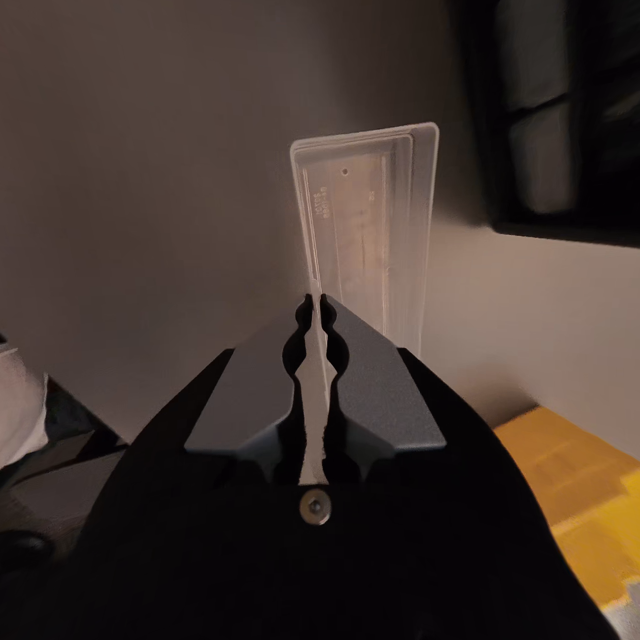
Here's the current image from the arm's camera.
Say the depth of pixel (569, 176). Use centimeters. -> Approximately 14.7 centimeters.
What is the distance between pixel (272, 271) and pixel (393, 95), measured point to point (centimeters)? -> That's roughly 14.0 centimeters.
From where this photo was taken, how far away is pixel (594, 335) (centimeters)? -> It's about 27.9 centimeters away.
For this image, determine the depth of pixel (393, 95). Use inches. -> About 6.8 inches from the camera.
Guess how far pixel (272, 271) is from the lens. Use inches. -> Around 8.1 inches.
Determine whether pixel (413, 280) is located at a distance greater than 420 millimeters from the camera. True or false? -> false
